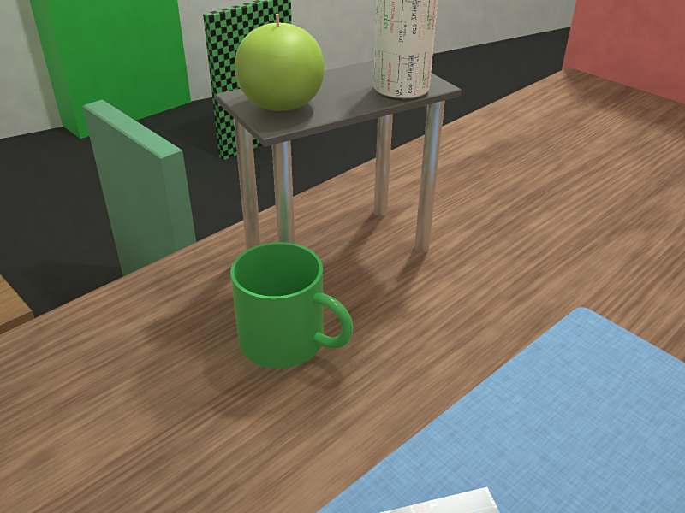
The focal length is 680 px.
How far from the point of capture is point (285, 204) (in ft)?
2.012

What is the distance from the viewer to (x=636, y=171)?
90.1cm

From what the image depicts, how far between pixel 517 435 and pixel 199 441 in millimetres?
258

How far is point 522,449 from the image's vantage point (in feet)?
1.773

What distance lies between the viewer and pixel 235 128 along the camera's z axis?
65.0 centimetres

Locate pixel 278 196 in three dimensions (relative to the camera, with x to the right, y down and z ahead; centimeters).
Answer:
(-5.7, -5.4, 60.9)

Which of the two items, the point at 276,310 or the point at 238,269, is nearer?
the point at 276,310

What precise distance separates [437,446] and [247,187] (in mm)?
317

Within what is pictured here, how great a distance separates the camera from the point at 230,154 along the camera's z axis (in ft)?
8.700

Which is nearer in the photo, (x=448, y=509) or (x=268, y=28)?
(x=448, y=509)

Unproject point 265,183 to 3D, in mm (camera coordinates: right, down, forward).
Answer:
(-285, -272, 2512)

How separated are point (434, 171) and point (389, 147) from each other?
3.37 inches

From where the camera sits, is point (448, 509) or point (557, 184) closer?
point (448, 509)

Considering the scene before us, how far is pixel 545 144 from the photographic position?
3.146 ft

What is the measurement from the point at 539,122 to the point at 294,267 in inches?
21.78

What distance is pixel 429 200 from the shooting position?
0.711m

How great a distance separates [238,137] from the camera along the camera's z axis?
0.654 meters
